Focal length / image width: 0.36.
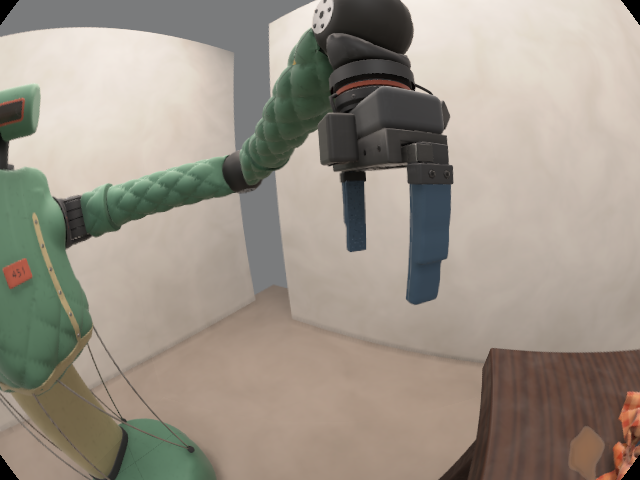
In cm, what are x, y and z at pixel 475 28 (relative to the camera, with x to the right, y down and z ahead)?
(76.5, -104.1, 60.8)

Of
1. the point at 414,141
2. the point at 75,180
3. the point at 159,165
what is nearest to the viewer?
the point at 414,141

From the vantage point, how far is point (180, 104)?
49.76 inches

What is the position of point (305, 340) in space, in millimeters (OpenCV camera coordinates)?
(-100, 692, 1494)

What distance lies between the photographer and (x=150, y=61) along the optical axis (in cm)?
95.8

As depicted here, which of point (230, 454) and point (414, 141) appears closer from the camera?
point (414, 141)

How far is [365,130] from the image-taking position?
135mm

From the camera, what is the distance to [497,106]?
712 millimetres

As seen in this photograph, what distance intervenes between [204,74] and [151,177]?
5.079ft

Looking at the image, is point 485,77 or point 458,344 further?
point 458,344

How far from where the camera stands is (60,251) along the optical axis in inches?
11.60

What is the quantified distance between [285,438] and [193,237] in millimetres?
1414

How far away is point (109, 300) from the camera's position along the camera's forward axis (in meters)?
0.986

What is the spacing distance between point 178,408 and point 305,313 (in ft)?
3.642

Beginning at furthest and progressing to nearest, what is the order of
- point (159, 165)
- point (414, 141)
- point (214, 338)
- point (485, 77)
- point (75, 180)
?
1. point (214, 338)
2. point (159, 165)
3. point (75, 180)
4. point (485, 77)
5. point (414, 141)

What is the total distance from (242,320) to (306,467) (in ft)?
4.306

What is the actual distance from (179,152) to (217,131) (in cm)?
38.4

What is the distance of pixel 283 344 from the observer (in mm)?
1459

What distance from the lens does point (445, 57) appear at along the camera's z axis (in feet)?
2.495

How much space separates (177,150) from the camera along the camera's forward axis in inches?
52.33

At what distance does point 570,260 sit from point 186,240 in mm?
2336

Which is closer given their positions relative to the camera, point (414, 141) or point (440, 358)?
point (414, 141)

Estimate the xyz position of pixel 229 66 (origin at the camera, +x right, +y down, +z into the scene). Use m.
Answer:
(-0.791, -1.517, 1.525)
